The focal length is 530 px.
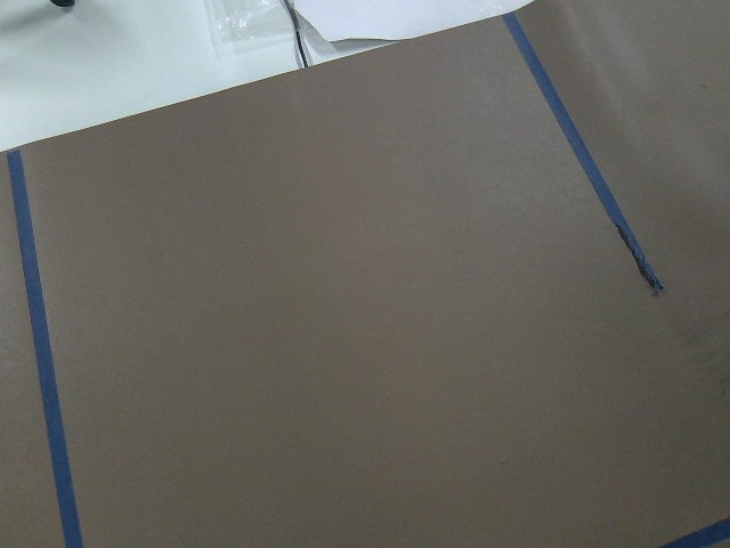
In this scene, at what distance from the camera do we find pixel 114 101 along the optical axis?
53.2cm

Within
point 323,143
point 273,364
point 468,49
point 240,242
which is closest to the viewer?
point 273,364

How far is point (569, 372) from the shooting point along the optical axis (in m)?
0.35

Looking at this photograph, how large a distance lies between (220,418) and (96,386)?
0.278 feet

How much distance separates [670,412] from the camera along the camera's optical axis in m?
0.34

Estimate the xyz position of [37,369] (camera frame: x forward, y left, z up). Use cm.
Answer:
(34.8, 21.6, -6.1)

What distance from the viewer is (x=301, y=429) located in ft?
1.11

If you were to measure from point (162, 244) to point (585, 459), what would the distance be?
1.038 feet

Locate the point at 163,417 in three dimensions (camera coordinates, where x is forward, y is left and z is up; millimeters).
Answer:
(339, 129, -90)

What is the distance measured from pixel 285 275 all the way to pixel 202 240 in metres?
0.07

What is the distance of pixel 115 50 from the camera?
21.68 inches

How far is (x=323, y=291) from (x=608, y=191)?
0.728ft

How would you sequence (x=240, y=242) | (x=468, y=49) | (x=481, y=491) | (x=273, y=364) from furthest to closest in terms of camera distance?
(x=468, y=49) > (x=240, y=242) > (x=273, y=364) > (x=481, y=491)

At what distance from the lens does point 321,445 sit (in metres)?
0.34

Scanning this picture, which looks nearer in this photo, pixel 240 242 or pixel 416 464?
pixel 416 464

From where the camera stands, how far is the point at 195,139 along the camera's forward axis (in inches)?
15.81

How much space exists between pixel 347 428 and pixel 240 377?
0.08 meters

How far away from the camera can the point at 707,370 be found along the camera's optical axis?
0.35 meters

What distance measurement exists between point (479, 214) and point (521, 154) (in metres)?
0.06

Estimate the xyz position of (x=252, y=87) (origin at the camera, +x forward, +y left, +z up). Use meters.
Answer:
(0.416, 0.088, 0.149)

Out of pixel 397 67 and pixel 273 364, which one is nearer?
pixel 273 364

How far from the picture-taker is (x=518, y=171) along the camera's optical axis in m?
0.40

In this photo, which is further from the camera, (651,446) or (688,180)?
(688,180)
